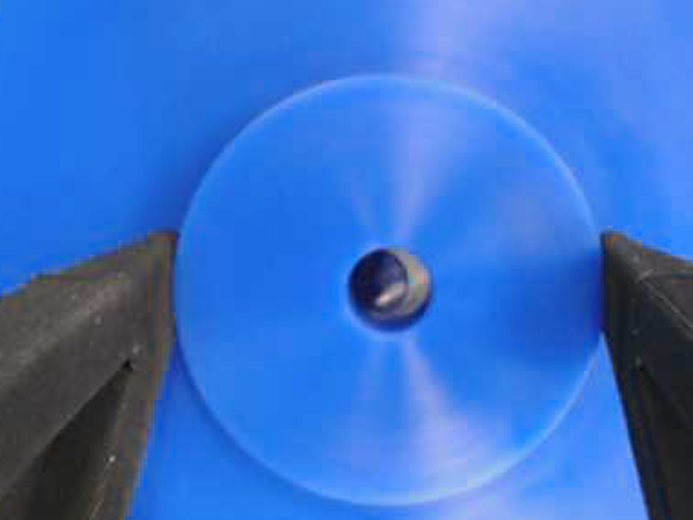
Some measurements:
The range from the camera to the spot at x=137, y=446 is 14.9 cm.
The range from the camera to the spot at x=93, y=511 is 13.4 cm.
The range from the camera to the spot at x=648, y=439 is 13.8 cm.
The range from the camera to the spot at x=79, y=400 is 12.8 cm.
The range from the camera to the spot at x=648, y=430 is 13.9 cm.
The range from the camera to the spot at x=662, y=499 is 13.3 cm.
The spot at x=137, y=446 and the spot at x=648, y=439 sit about 6.4 cm from each other.
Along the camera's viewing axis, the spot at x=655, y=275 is 13.7 cm out.
